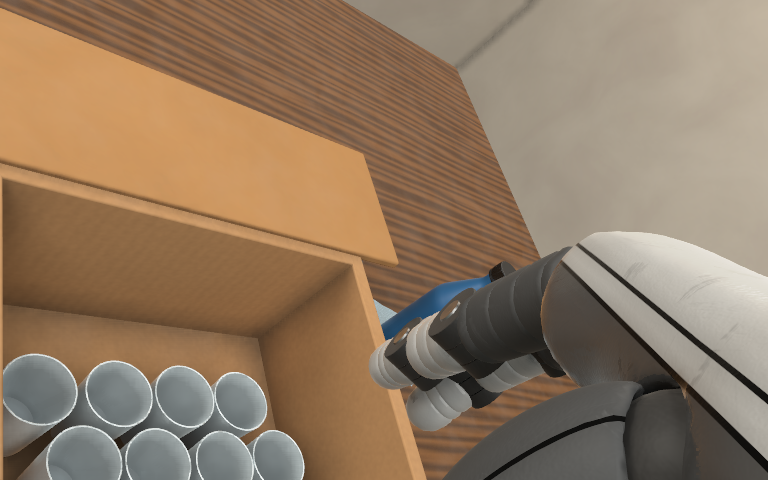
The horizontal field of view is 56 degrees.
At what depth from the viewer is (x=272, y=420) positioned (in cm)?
70.6

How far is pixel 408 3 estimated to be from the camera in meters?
2.757

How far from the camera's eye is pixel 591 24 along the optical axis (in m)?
2.700

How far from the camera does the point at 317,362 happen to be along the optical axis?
68.1cm

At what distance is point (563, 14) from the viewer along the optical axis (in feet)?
9.181

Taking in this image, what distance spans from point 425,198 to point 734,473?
1.165 meters

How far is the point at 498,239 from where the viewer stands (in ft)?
4.400

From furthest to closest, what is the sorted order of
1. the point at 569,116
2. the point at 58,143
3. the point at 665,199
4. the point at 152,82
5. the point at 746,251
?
the point at 569,116
the point at 665,199
the point at 746,251
the point at 152,82
the point at 58,143

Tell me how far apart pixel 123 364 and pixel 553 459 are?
51.6cm

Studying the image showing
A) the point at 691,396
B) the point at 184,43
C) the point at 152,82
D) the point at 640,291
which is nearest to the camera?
the point at 691,396

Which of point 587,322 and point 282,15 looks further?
point 282,15

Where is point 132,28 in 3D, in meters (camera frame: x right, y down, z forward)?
(-0.318, -0.267, 0.919)

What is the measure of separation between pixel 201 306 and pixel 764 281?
612mm

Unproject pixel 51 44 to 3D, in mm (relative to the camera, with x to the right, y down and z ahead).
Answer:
(-251, -148, 549)

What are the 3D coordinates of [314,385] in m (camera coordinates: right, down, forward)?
(-0.065, 0.136, 0.678)

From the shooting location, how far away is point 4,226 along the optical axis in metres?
0.500

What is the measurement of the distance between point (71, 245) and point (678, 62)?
2326 millimetres

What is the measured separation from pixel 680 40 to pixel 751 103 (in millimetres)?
350

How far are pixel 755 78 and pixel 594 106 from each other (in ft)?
1.775

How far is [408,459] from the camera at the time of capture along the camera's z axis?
583 mm

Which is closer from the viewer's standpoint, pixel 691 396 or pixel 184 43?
pixel 691 396

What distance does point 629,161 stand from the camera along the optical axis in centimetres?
248.0

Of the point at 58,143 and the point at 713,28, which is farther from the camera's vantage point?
the point at 713,28
